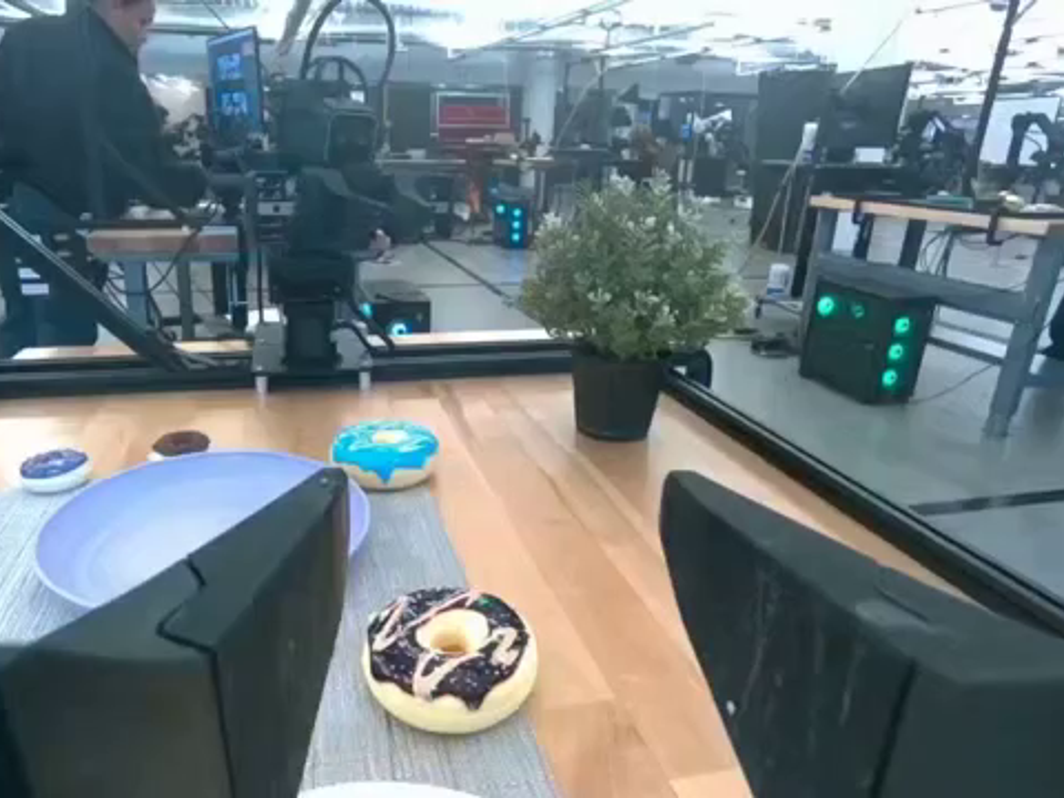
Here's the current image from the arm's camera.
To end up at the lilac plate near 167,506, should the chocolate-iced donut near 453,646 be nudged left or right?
left
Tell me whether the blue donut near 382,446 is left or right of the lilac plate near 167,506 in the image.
right
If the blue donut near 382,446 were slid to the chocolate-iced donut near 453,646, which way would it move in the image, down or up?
down
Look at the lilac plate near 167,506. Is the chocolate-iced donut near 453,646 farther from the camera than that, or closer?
closer
